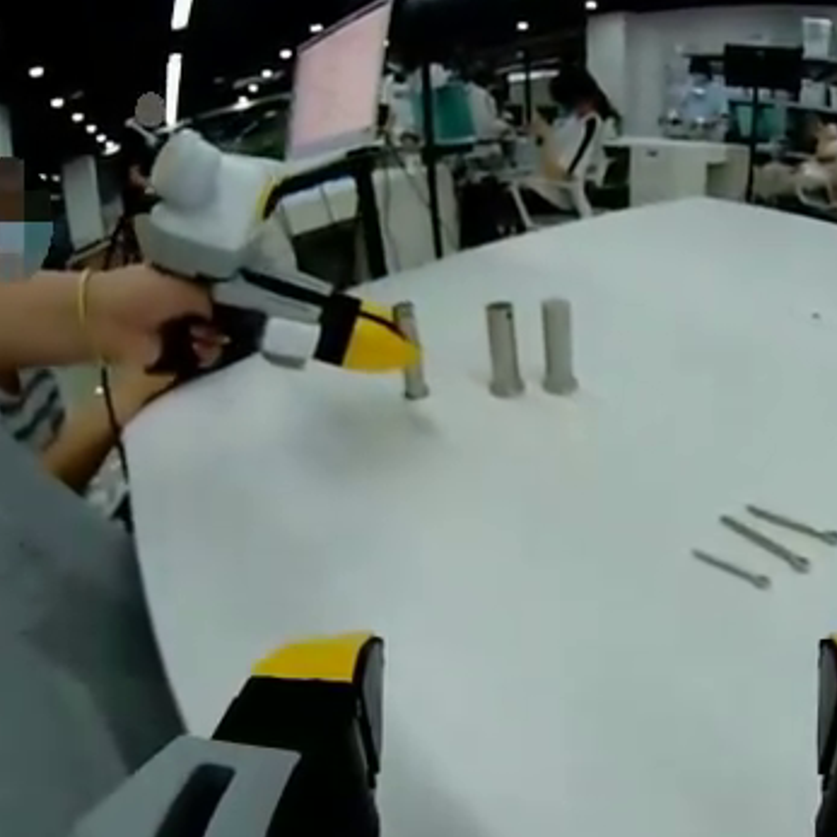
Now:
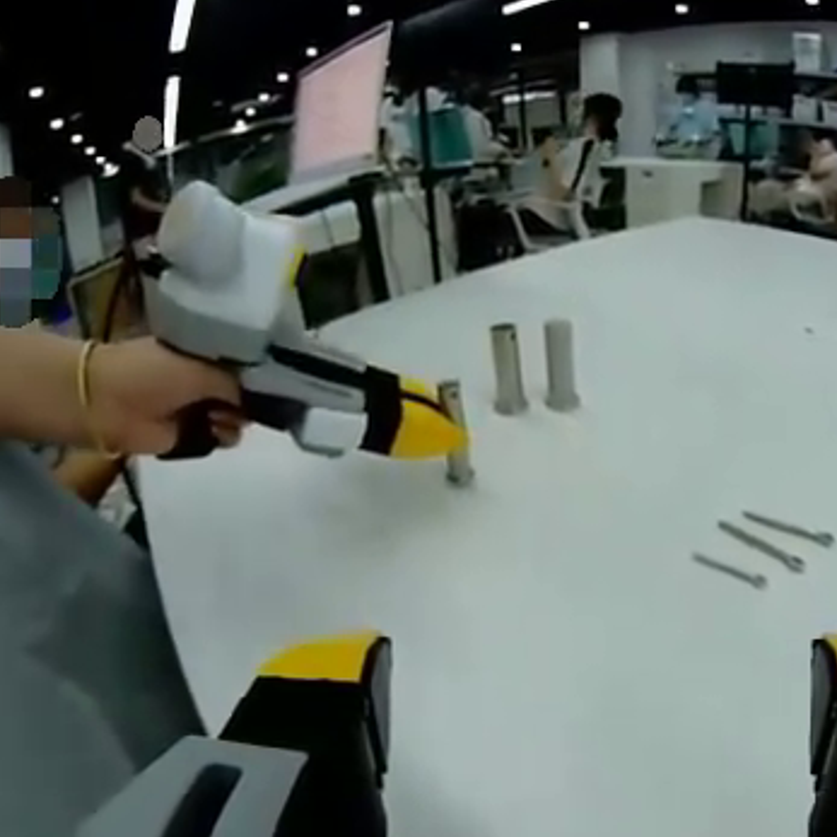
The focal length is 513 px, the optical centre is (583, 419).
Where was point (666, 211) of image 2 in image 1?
[671, 191]
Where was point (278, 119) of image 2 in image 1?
[281, 95]
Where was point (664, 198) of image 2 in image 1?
[669, 179]
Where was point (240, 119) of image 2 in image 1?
[242, 95]
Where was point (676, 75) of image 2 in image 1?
[686, 57]
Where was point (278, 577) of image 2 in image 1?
[263, 565]
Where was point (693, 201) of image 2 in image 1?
[698, 182]
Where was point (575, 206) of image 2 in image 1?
[576, 185]
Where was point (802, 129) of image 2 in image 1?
[809, 113]
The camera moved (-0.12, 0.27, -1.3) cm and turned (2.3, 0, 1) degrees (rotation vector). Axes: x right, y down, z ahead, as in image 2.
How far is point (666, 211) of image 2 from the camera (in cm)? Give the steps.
In image 1: (671, 191)
Lens distortion: too large to triangulate
Estimated depth ≈ 337.8 cm
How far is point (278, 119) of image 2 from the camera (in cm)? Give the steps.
In image 1: (281, 95)
Lens distortion: too large to triangulate
Estimated depth ≈ 419.3 cm
